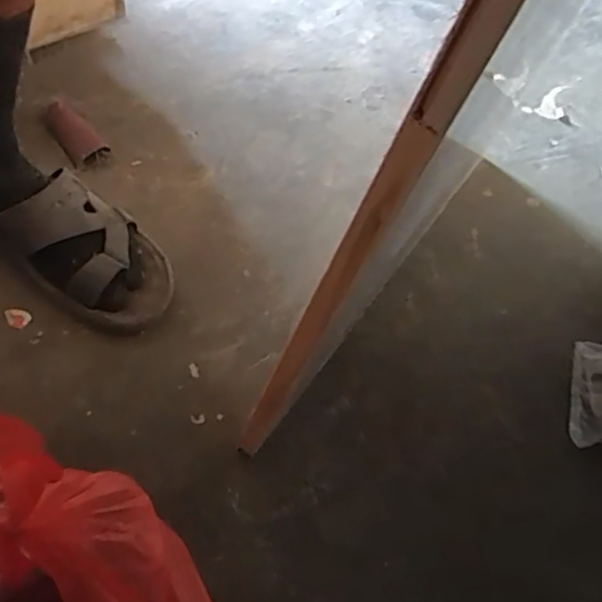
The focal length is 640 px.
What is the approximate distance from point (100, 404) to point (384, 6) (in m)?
0.91

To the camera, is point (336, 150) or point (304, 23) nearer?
point (336, 150)

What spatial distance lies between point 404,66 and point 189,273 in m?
0.55

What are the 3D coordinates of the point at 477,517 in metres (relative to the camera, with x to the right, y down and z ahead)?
(0.142, 0.177, 0.536)

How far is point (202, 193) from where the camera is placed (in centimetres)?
74.5

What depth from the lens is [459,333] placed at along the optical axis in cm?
67.1

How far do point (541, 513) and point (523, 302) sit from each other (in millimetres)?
237

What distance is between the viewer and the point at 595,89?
1070 mm

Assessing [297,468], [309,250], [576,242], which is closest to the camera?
[297,468]

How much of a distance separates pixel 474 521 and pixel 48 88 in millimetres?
713

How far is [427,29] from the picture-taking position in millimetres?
1091

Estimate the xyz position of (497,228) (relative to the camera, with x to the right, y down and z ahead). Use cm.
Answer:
(23.1, -8.8, 78.2)

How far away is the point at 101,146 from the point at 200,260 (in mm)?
204

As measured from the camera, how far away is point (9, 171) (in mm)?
568

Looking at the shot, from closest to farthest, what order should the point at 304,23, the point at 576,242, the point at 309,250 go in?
the point at 309,250 → the point at 576,242 → the point at 304,23

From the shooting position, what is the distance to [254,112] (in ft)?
2.85

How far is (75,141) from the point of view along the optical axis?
0.74 meters

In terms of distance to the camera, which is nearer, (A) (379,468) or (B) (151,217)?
(A) (379,468)

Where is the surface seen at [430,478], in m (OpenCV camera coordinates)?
(0.108, 0.150, 0.553)

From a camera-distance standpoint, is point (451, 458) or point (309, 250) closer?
point (451, 458)

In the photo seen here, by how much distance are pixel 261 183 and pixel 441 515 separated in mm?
430

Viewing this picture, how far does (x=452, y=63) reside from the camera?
24.0 centimetres

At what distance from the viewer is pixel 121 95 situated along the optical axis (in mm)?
838
